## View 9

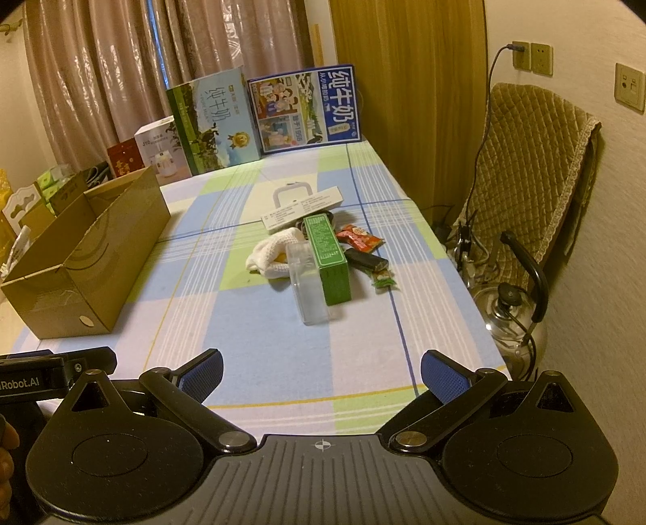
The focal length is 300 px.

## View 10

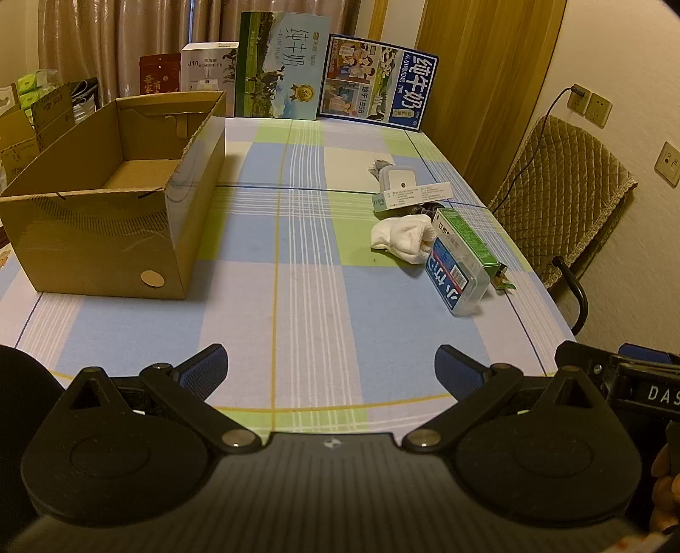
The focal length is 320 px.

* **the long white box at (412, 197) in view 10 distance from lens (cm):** 44
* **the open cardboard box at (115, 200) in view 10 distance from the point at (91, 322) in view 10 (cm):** 14
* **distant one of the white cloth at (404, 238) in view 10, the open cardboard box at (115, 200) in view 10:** white cloth
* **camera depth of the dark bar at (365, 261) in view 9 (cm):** 37
